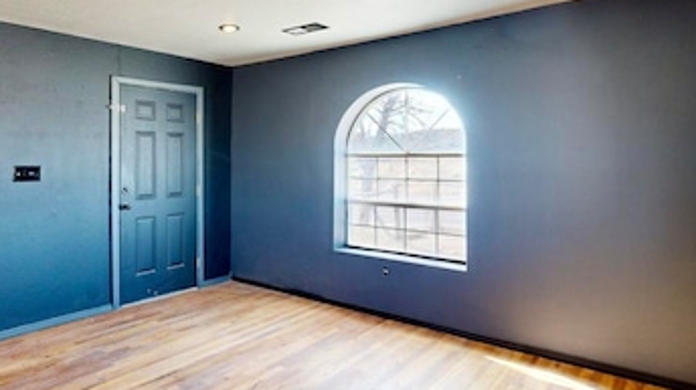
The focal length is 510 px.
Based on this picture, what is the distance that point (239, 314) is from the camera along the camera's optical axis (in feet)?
14.0

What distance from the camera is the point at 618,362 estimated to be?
3.48 metres

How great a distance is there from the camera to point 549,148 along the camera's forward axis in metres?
3.59

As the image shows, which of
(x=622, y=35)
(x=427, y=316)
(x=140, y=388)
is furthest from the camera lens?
(x=427, y=316)

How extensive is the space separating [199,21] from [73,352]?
8.07 ft

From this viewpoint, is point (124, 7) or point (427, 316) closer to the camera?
point (124, 7)

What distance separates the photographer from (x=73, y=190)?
3.77m

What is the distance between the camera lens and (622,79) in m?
3.33

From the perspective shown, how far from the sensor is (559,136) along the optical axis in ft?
11.7

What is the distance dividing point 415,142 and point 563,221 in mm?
1274

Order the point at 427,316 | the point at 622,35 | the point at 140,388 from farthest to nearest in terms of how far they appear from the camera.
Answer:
the point at 427,316 → the point at 622,35 → the point at 140,388

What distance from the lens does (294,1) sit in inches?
121

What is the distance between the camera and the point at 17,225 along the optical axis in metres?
3.40

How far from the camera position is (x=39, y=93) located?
348 cm

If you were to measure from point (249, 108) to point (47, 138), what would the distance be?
209 cm

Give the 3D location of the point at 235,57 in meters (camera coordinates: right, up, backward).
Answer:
(-1.13, 1.36, -4.78)

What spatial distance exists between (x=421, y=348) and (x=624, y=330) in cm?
118

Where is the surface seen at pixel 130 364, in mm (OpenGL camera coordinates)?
(-1401, -1078, -3109)

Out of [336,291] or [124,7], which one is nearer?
[124,7]

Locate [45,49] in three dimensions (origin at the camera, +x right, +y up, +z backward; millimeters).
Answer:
(-2354, 1131, -3493)

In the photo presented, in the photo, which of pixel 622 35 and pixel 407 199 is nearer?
pixel 622 35

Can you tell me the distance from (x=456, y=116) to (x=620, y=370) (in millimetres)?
1907

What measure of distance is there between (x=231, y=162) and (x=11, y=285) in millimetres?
2480
